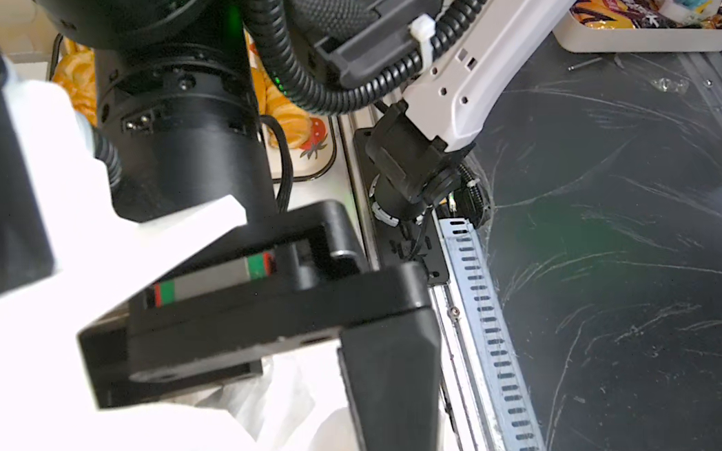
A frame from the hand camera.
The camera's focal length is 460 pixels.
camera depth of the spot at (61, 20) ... 10.9 centimeters.
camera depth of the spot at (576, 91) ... 69.0 centimeters.
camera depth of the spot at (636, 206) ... 62.5 centimeters.
